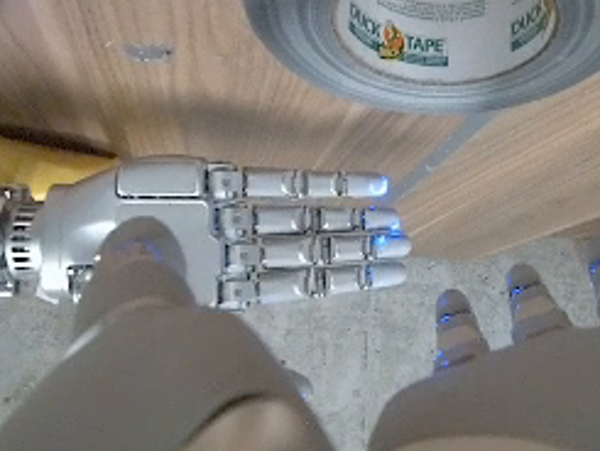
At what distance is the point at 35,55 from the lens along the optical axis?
1.143 ft

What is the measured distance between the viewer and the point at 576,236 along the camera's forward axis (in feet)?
3.003

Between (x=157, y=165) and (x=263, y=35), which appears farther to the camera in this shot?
(x=157, y=165)

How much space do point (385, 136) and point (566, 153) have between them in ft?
0.493

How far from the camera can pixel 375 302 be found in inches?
33.92

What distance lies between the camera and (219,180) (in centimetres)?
34.1

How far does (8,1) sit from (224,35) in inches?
3.86

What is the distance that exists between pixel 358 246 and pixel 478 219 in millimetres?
323

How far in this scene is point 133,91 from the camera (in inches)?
15.03

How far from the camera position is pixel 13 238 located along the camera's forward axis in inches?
13.40

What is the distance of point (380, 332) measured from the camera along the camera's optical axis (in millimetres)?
853

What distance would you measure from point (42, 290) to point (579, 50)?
31.2 cm

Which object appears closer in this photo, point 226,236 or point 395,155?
point 226,236

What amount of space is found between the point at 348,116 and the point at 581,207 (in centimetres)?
32.3

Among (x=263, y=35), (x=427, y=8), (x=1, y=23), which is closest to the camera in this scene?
(x=263, y=35)

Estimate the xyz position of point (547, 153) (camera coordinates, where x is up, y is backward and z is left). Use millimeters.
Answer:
(54, -408, -202)

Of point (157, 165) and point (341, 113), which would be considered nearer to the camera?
point (157, 165)

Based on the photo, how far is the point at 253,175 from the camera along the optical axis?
347 millimetres

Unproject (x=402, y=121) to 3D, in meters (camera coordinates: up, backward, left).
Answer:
(0.069, -0.381, -0.075)

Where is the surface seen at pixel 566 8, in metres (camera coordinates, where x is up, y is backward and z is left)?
(0.066, -0.161, -0.087)

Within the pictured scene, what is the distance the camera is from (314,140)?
429mm

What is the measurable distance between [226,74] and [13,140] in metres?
0.217

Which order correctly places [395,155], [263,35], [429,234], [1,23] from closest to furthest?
[263,35] → [1,23] → [395,155] → [429,234]
